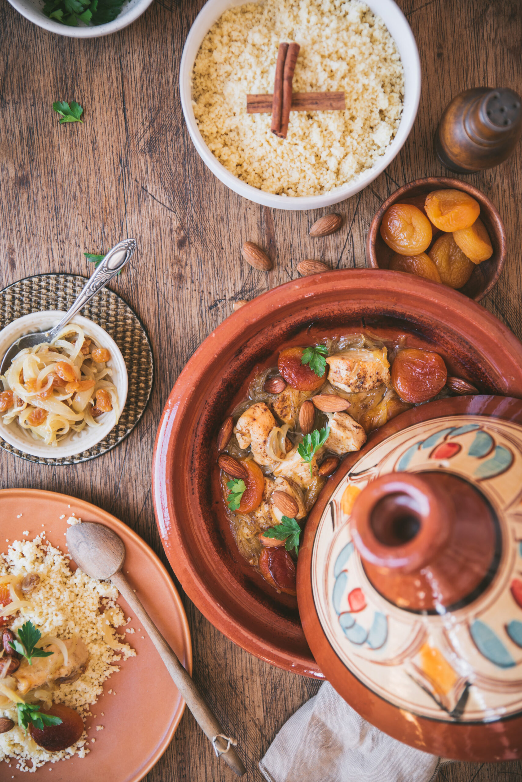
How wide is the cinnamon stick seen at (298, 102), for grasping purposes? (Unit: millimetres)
Somewhere near 12 millimetres.

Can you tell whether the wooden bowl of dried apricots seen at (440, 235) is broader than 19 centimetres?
No.

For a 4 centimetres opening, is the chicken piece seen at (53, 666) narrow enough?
Yes.

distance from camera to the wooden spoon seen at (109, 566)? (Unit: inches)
That's 16.4 inches.

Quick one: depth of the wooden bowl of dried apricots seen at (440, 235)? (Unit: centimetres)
About 40.8 centimetres from the camera.

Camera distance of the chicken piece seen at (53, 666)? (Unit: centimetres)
Roughly 40.7 centimetres from the viewpoint.

